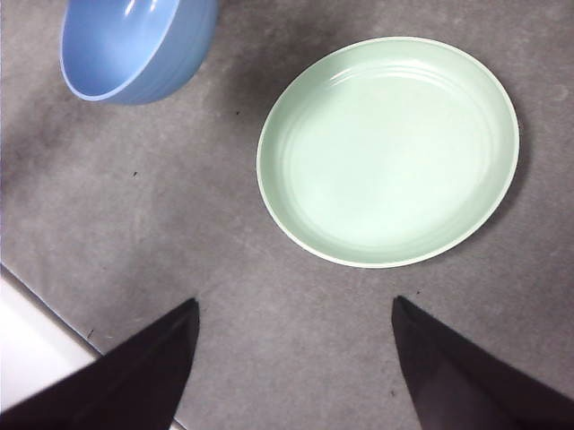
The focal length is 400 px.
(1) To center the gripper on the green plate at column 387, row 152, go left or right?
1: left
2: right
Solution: 2: right
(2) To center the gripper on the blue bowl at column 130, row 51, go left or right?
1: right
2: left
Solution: 2: left
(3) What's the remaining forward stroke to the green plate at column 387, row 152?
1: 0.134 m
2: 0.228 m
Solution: 2: 0.228 m
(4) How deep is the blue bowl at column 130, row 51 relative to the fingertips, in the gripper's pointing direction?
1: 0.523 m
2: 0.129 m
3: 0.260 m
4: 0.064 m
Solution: 3: 0.260 m
